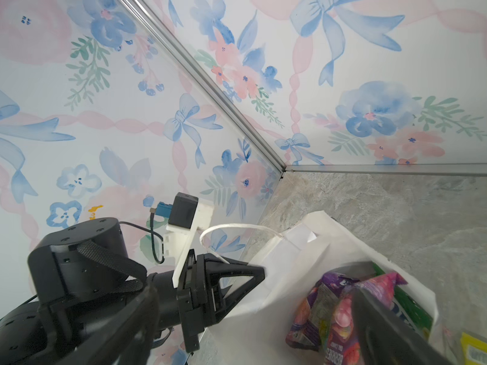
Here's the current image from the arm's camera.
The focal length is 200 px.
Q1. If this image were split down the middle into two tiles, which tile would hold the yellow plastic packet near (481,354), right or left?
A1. Right

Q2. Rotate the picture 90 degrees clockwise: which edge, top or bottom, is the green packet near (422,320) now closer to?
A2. Bottom

